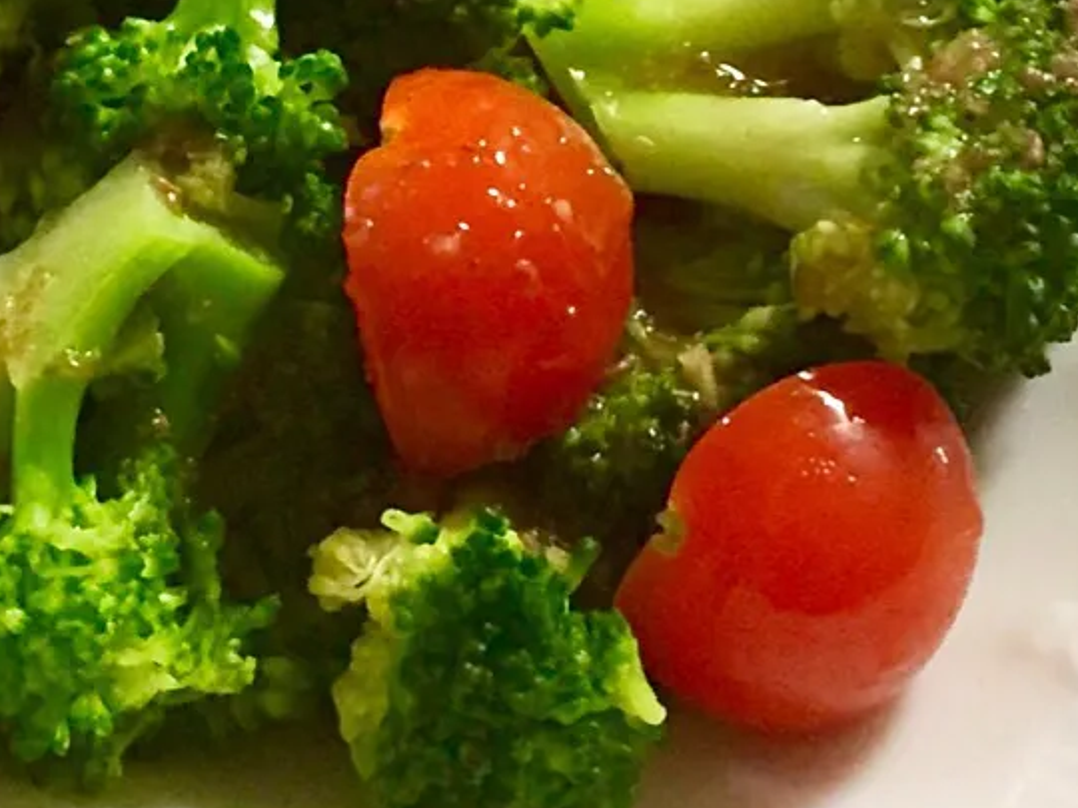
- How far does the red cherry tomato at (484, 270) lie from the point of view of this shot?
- 0.232m
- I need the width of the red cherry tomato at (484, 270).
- 0.029m
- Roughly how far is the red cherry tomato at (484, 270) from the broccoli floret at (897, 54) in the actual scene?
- 0.039m
